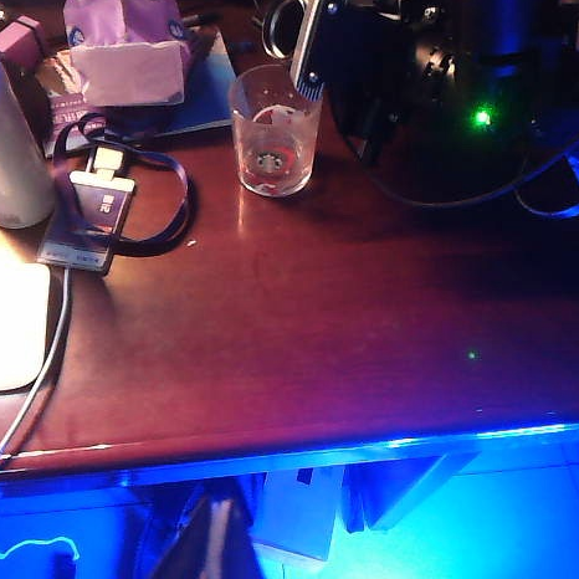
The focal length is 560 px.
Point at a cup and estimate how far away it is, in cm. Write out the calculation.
Location: (276, 149)
Endpoints: (232, 131), (317, 131)
Size in pixels = 317 - 232 = 85 px
Actual size: about 7.2 cm
Distance = focal length * actual size / size in pixels = 560 * 7.2 / 85 = 47.4 cm
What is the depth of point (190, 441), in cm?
41.5
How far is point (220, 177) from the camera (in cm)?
54.7
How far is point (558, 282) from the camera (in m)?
0.488
